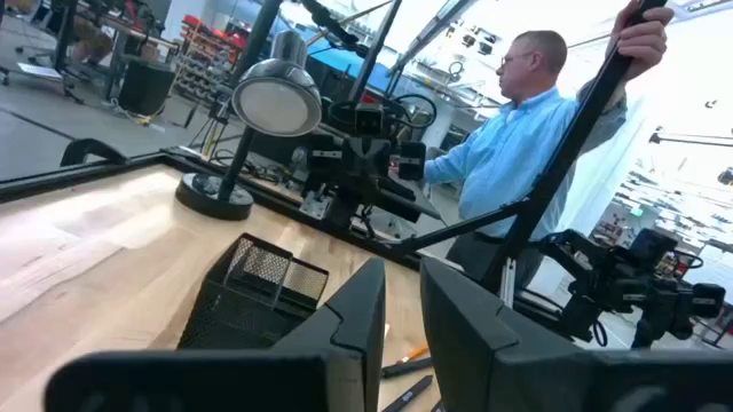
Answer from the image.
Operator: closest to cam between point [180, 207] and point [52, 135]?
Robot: point [180, 207]
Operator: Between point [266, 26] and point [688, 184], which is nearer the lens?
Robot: point [266, 26]
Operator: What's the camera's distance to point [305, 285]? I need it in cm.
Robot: approximately 45.1 cm
